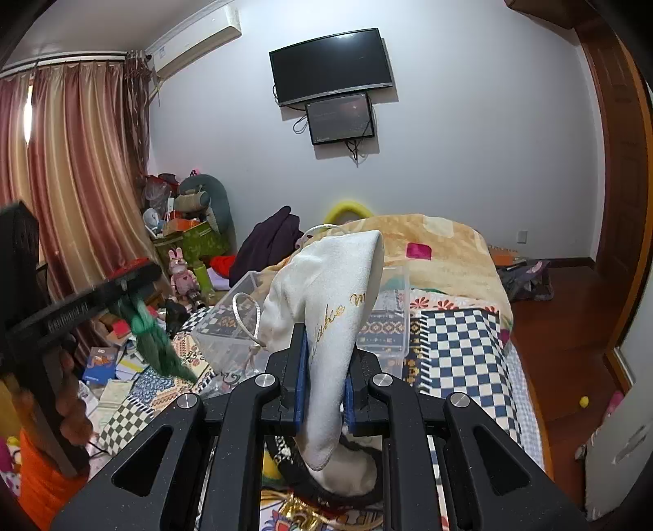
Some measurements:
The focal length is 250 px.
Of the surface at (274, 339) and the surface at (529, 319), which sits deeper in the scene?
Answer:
the surface at (529, 319)
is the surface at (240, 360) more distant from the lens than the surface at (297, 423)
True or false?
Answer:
true
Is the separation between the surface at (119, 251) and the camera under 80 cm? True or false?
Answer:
false
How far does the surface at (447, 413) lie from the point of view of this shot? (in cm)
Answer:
6.0 cm
